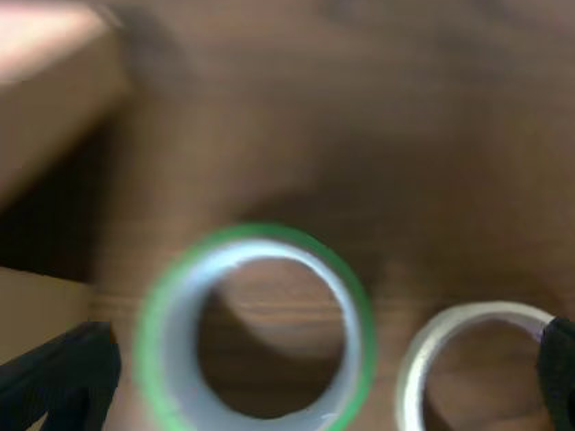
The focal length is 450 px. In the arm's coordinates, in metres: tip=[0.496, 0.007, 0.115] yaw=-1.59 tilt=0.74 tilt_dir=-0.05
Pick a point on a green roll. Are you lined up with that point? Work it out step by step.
Green roll: pixel (256, 333)
Spot straight below the gripper: (318, 344)
Offset right in the image ≈ -0.030 m
Offset up in the image ≈ 0.004 m
Image right, in the arm's axes = (cos(yaw), sin(yaw)) = (cos(-1.59), sin(-1.59)) = (-0.019, -1.000)
Image up, in the arm's axes = (-sin(yaw), cos(yaw)) = (1.000, -0.019)
Move = offset right × image right + offset up × image up = -0.030 × (-0.019, -1.000) + 0.004 × (1.000, -0.019) = (0.005, 0.030) m
Goal = tip + move = (0.496, 0.007) + (0.005, 0.030) = (0.501, 0.037) m
Distance to move = √(0.005² + 0.030²) = 0.030 m
Lined up (within 0.02 m)? 0.030 ≥ 0.02, so no
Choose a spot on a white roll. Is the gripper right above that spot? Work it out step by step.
White roll: pixel (473, 366)
Spot straight below the gripper: (318, 344)
Offset right in the image ≈ 0.073 m
Offset up in the image ≈ -0.010 m
Image right, in the arm's axes = (cos(yaw), sin(yaw)) = (cos(-1.59), sin(-1.59)) = (-0.019, -1.000)
Image up, in the arm's axes = (-sin(yaw), cos(yaw)) = (1.000, -0.019)
Move = offset right × image right + offset up × image up = 0.073 × (-0.019, -1.000) + (-0.010) × (1.000, -0.019) = (-0.011, -0.073) m
Goal = tip + move = (0.496, 0.007) + (-0.011, -0.073) = (0.485, -0.066) m
Distance to move = √((-0.011)² + (-0.073)²) = 0.074 m
Lined up (within 0.02 m)? 0.074 ≥ 0.02, so no
